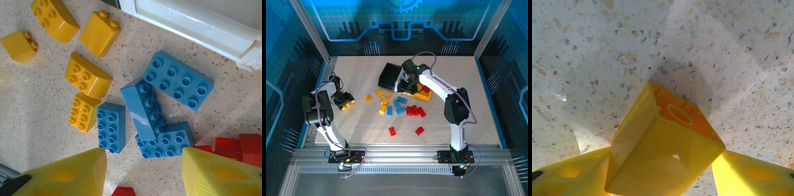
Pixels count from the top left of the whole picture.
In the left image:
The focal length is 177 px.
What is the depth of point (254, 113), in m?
0.170
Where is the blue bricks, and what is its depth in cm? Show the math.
Pixel: (175, 79)
Edge pixels: (148, 64), (206, 97)
Apparent span = sqrt((206 - 148)^2 + (97 - 64)^2) = 67 px
Physical span ≈ 6.3 cm
Distance from the camera = focal length * physical span / apparent span = 177 * 6.3 / 67 = 16.6 cm
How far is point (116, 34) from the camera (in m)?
0.190
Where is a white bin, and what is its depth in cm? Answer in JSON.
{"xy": [194, 21], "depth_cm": 12.5}
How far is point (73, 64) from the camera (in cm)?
21.4
